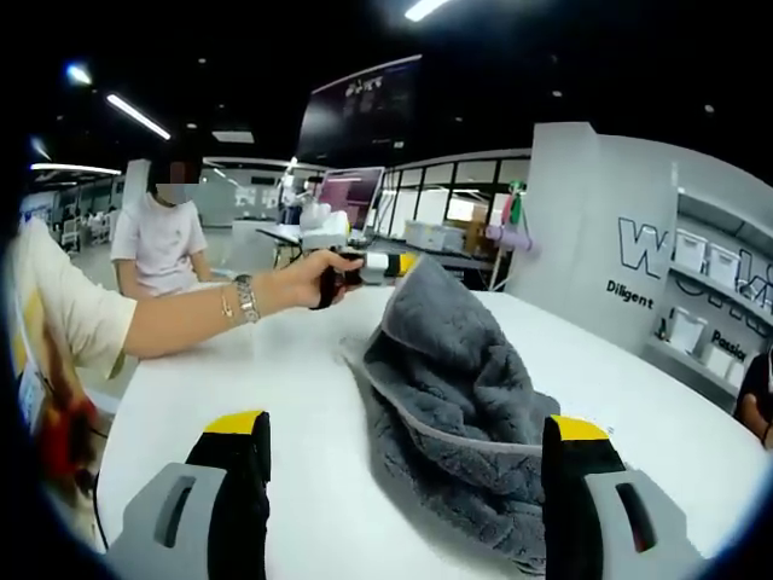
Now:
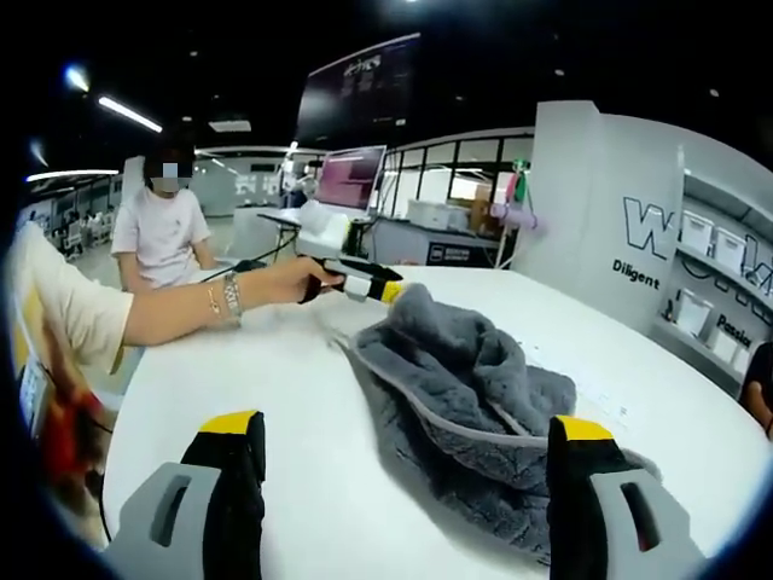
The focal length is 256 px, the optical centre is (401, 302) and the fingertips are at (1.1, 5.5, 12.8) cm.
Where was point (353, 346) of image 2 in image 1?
[359, 361]
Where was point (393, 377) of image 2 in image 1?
[388, 391]
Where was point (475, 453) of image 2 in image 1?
[460, 458]
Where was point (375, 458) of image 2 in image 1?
[367, 467]
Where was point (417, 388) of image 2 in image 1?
[409, 403]
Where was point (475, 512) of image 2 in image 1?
[461, 516]
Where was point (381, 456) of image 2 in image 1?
[372, 465]
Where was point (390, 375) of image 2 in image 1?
[386, 389]
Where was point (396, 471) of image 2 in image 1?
[386, 479]
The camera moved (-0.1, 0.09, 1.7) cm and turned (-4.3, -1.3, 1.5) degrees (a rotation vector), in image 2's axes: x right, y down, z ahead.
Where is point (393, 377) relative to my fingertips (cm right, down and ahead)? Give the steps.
Same point in image 1: (388, 391)
Lens distortion: small
Corrected for the turn = (388, 391) rotated by (4.3, 1.3, -1.5) degrees = (396, 370)
Shift in y = 370 - 377 = -7 px, too small to triangulate
Depth by eye: about 23.7 cm
Right of the camera: about -0.8 cm
Down from the camera: about 7.1 cm
Offset = (right, down, depth) - fingertips = (-0.8, 7.1, 23.7) - (1.1, 5.5, 12.8) = (-1.9, 1.6, 10.9) cm
Between the fingers? no
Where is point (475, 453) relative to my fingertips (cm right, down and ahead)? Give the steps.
Same point in image 1: (460, 458)
Lens distortion: too large to triangulate
Depth by eye: about 14.5 cm
Right of the camera: about 5.0 cm
Down from the camera: about 10.1 cm
Offset = (right, down, depth) - fingertips = (5.0, 10.1, 14.5) - (1.1, 5.5, 12.8) = (3.9, 4.6, 1.7) cm
Between the fingers? no
